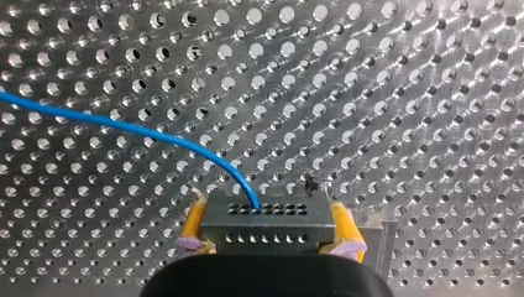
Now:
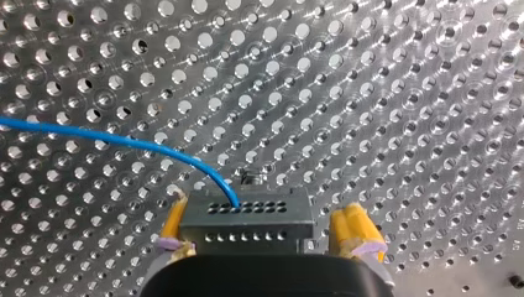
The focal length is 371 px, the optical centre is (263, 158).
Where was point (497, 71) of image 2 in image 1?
out of view
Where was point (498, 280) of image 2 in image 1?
out of view
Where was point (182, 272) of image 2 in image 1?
on the gripper
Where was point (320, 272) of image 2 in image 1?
on the gripper
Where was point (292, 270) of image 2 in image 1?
on the gripper
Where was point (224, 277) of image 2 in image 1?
on the gripper
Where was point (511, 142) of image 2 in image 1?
out of view
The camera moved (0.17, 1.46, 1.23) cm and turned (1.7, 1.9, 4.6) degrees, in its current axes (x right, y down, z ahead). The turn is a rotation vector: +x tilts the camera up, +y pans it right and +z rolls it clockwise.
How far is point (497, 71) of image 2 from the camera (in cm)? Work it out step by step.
In image 1: out of view, so can't triangulate
Depth by eye ≈ 24.1 cm
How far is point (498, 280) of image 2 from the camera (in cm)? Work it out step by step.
In image 1: out of view, so can't triangulate
Depth by eye ≈ 31.2 cm
